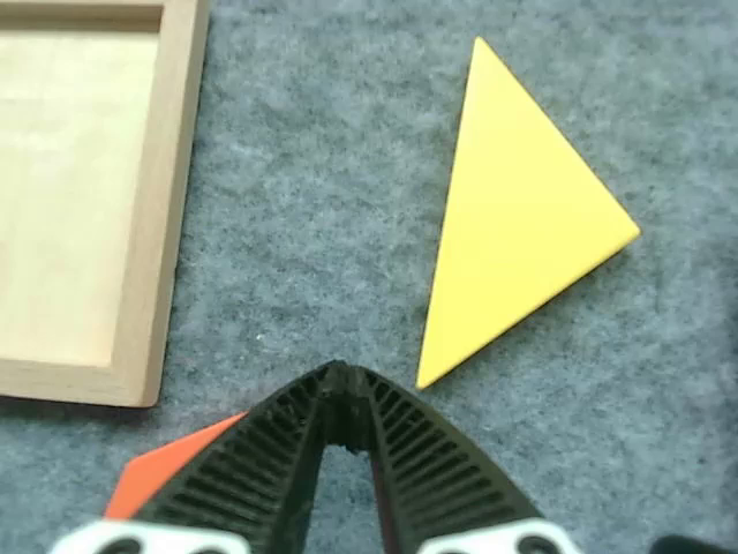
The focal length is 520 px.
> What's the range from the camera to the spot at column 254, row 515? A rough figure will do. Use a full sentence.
The spot at column 254, row 515 has a depth from the camera of 8 centimetres.
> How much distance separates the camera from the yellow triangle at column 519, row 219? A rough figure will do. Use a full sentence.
The yellow triangle at column 519, row 219 is at a depth of 13 centimetres.
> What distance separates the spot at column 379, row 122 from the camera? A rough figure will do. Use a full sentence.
From the look of it, the spot at column 379, row 122 is 15 centimetres from the camera.
